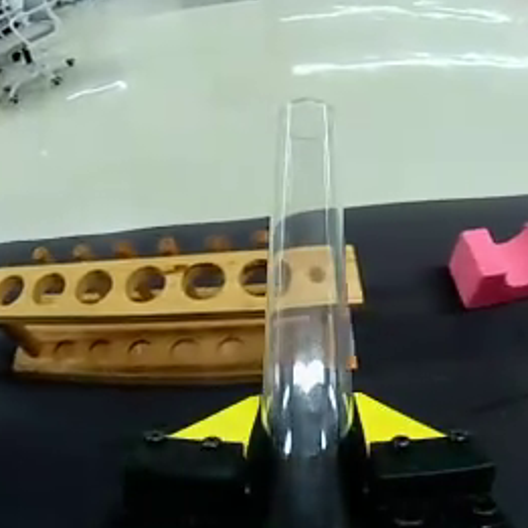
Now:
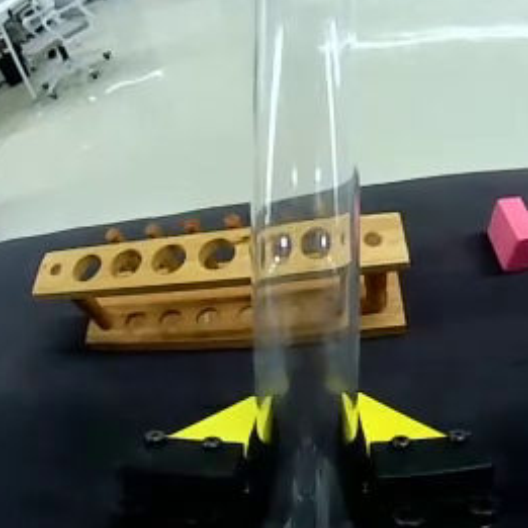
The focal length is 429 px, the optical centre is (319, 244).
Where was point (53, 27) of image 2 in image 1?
[20, 29]
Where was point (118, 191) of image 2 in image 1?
[71, 202]
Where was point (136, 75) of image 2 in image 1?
[98, 84]
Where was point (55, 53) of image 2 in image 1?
[19, 56]
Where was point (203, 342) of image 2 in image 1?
[132, 377]
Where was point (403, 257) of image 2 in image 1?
[357, 296]
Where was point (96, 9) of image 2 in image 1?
[63, 14]
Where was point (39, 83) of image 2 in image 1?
[1, 86]
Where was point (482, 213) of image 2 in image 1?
[443, 245]
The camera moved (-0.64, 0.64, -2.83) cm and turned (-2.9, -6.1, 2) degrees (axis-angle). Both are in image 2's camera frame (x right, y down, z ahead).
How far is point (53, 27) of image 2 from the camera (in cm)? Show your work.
Match in image 1: (20, 29)
Lens distortion: too large to triangulate
Estimated depth ≈ 231.4 cm
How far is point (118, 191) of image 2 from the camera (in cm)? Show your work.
Match in image 1: (71, 202)
Lens distortion: too large to triangulate
Estimated depth ≈ 167.1 cm
